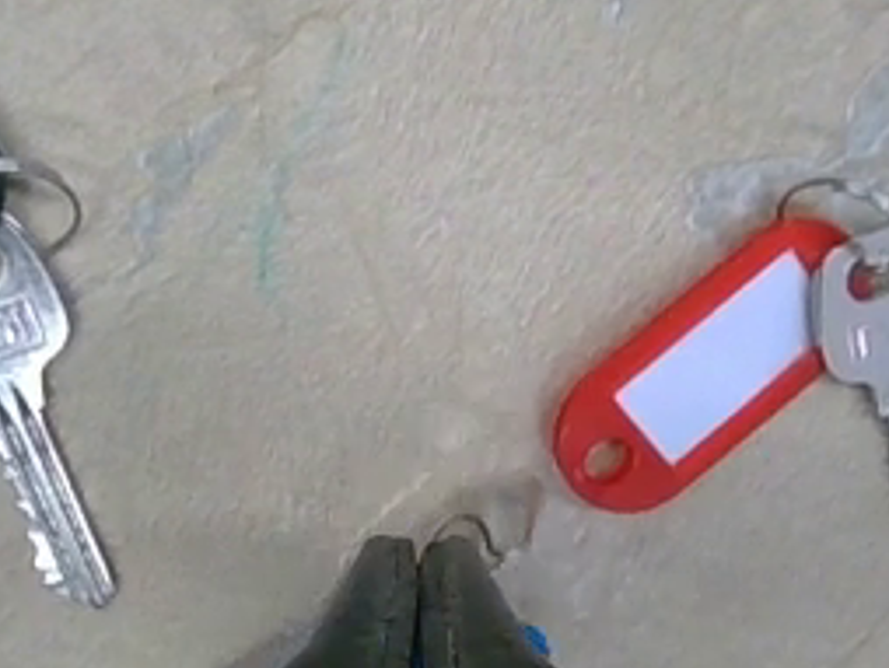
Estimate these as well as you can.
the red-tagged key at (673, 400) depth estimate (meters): 0.18
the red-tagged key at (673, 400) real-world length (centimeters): 4
